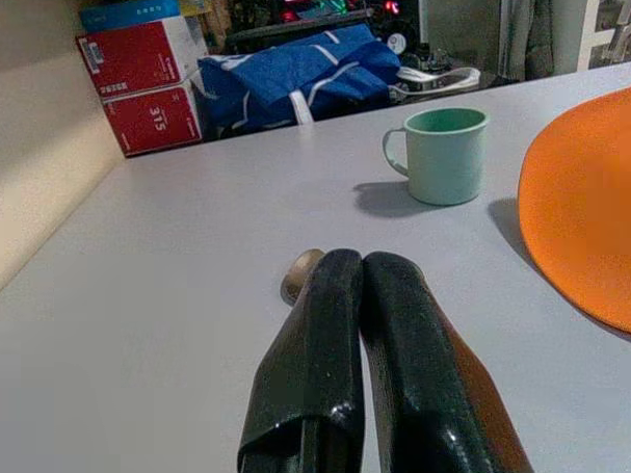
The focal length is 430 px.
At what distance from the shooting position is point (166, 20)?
723mm

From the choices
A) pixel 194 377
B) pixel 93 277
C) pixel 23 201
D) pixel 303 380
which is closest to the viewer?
pixel 303 380

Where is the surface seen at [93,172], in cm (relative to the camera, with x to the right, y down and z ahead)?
(-35.6, -10.3, 67.9)

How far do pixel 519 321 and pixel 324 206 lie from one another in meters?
0.25

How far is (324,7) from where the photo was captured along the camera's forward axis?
1189 millimetres

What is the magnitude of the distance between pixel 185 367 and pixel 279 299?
8.8cm

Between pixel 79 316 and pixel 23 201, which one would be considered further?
pixel 23 201

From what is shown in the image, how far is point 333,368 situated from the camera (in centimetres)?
6.3

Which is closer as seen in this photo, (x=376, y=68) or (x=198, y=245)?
(x=198, y=245)

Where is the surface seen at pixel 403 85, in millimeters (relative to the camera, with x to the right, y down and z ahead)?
(172, -293, 816)

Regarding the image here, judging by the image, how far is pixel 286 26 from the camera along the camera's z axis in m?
1.05

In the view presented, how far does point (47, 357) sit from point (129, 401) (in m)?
0.10

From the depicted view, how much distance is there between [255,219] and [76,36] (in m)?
0.51

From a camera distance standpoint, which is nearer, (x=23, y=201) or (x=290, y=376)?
(x=290, y=376)

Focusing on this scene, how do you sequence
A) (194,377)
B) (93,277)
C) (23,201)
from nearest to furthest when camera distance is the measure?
(194,377) → (93,277) → (23,201)

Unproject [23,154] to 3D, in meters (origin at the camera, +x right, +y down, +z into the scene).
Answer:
(-0.363, -0.102, 0.528)

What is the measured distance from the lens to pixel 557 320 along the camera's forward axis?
28.0 cm

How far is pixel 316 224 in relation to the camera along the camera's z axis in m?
0.45

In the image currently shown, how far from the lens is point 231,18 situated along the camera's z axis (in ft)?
3.92

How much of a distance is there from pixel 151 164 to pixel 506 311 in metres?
0.60

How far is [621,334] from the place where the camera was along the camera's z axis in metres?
0.26

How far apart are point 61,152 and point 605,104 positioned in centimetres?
66.4

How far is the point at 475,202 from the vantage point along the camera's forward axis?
42.7 centimetres
